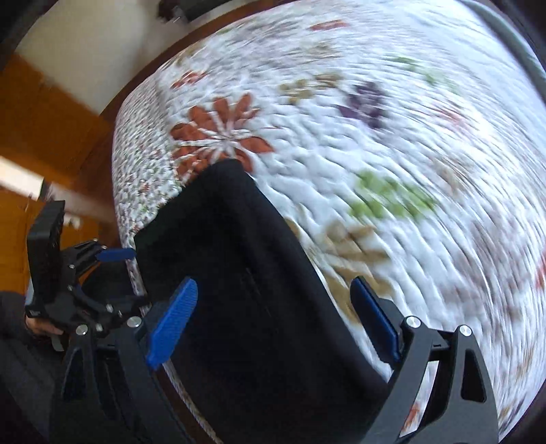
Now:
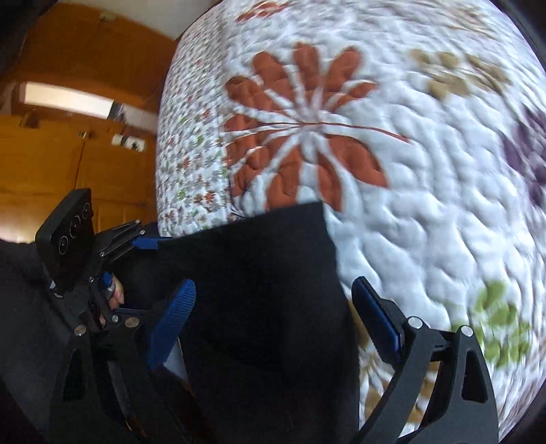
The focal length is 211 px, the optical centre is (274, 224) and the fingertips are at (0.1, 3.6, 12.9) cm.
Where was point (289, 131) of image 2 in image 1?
[217, 145]
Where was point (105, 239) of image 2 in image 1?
[71, 255]
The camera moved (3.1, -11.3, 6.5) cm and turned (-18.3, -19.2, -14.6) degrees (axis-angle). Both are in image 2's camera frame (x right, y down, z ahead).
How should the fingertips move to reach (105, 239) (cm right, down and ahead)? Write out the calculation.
Same point in image 1: (71, 255)
Lens distortion: too large to triangulate
Depth by eye: about 19.9 cm
Right of the camera: about -21.0 cm
Down from the camera: about 1.9 cm
Offset = (right, down, depth) - fingertips = (-21.0, 1.9, 19.9) - (0.1, 3.6, 12.9) = (-21.1, -1.7, 7.0) cm
Between the fingers? no
